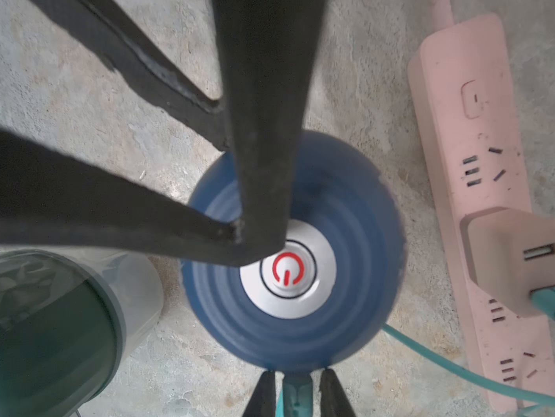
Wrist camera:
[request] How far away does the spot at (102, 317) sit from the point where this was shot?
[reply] 14.9cm
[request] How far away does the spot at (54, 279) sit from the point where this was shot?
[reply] 13.9cm
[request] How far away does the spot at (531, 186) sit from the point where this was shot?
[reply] 17.3cm
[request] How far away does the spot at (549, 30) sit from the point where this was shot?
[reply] 16.5cm
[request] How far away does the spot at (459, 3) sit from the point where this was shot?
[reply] 17.1cm
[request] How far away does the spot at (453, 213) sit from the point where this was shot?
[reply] 15.6cm
